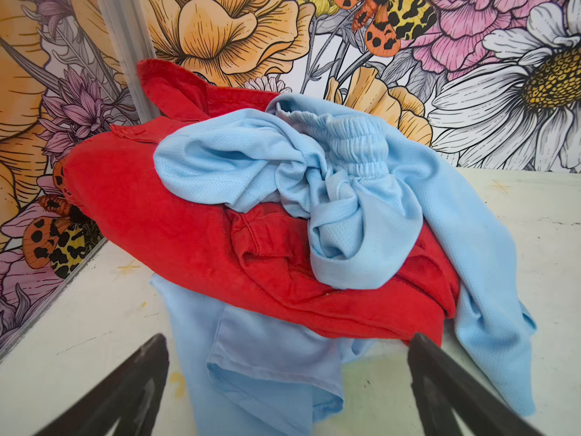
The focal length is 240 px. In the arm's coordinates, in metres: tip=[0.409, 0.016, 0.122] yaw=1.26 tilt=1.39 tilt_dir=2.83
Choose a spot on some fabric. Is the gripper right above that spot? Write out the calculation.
Fabric: at (260, 368)
Spot straight below the gripper: (289, 423)
Error right in the image ~ -0.018 m
Error up in the image ~ 0.023 m
Image right, in the arm's axes = (cos(yaw), sin(yaw)) = (cos(1.26), sin(1.26)) = (0.306, 0.952)
Image up, in the arm's axes = (-sin(yaw), cos(yaw)) = (-0.952, 0.306)
Move = error right * image right + error up * image up = -0.018 * (0.306, 0.952) + 0.023 * (-0.952, 0.306) = (-0.027, -0.010) m
New position = tip + move = (0.409, 0.016) + (-0.027, -0.010) = (0.382, 0.006) m
Distance to move = sqrt((-0.027)**2 + (-0.010)**2) = 0.029 m
Lined up (within 0.02 m)? 0.029 >= 0.02, so no
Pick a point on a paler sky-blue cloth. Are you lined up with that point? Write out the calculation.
Paler sky-blue cloth: at (311, 155)
Spot straight below the gripper: (289, 423)
Error right in the image ~ 0.019 m
Error up in the image ~ 0.128 m
Image right, in the arm's axes = (cos(yaw), sin(yaw)) = (cos(1.26), sin(1.26)) = (0.306, 0.952)
Image up, in the arm's axes = (-sin(yaw), cos(yaw)) = (-0.952, 0.306)
Move = error right * image right + error up * image up = 0.019 * (0.306, 0.952) + 0.128 * (-0.952, 0.306) = (-0.116, 0.057) m
New position = tip + move = (0.409, 0.016) + (-0.116, 0.057) = (0.293, 0.073) m
Distance to move = sqrt((-0.116)**2 + 0.057**2) = 0.129 m
Lined up (within 0.02 m)? 0.129 >= 0.02, so no
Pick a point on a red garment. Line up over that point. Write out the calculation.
Red garment: at (234, 256)
Spot straight below the gripper: (289, 423)
Error right in the image ~ -0.036 m
Error up in the image ~ 0.068 m
Image right, in the arm's axes = (cos(yaw), sin(yaw)) = (cos(1.26), sin(1.26)) = (0.306, 0.952)
Image up, in the arm's axes = (-sin(yaw), cos(yaw)) = (-0.952, 0.306)
Move = error right * image right + error up * image up = -0.036 * (0.306, 0.952) + 0.068 * (-0.952, 0.306) = (-0.076, -0.013) m
New position = tip + move = (0.409, 0.016) + (-0.076, -0.013) = (0.333, 0.003) m
Distance to move = sqrt((-0.076)**2 + (-0.013)**2) = 0.077 m
Lined up before the move (within 0.02 m)? 0.077 >= 0.02, so no
